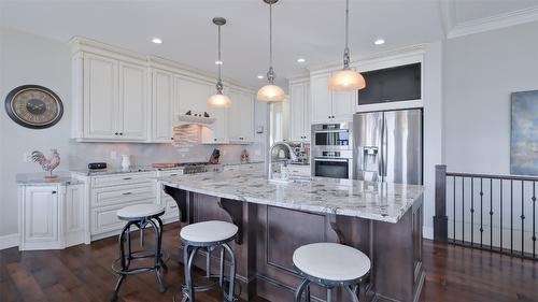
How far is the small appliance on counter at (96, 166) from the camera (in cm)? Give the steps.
Endpoints: (88, 166), (107, 165)
Real size ≈ 27.4 cm
Size in the image = sqrt((107 - 88)^2 + (166 - 165)^2) = 19 px
Focal length ≈ 250 px
Depth = focal length * real size / size in the image = 250 * 27.4 / 19 = 360.5 cm
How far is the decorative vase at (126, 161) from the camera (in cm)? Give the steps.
Endpoints: (126, 154), (126, 170)
Real size ≈ 25.6 cm
Size in the image = 170 - 154 = 16 px
Depth = focal length * real size / size in the image = 250 * 25.6 / 16 = 400.0 cm
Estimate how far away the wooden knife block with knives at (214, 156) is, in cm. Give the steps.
Endpoints: (216, 148), (213, 164)
Real size ≈ 34.8 cm
Size in the image = sqrt((216 - 213)^2 + (164 - 148)^2) = 16 px
Depth = focal length * real size / size in the image = 250 * 34.8 / 16 = 543.8 cm
